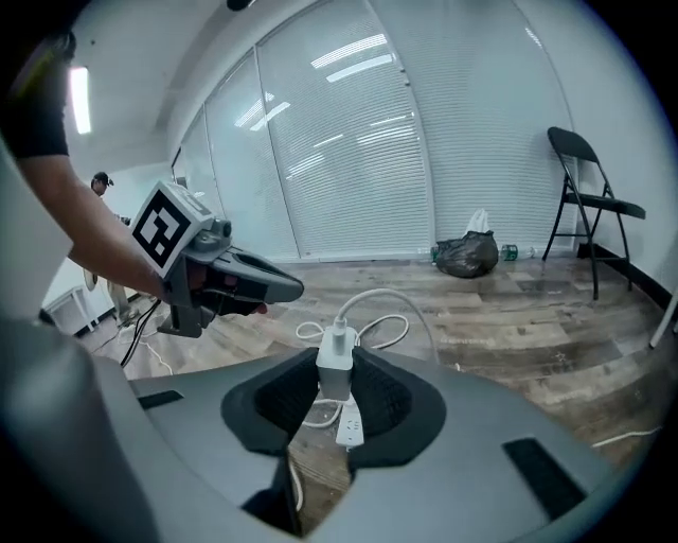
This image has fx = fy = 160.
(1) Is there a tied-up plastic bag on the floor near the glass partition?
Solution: Yes, a dark plastic bag sits on the floor there.
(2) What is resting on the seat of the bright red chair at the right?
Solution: The chair is black, and its seat is empty.
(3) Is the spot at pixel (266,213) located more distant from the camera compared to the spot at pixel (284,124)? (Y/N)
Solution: Y.
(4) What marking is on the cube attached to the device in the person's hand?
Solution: A black-and-white square marker pattern
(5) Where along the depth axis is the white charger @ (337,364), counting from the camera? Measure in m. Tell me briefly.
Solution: The z-distance from the camera to the white charger @ (337,364) is 0.094 m.
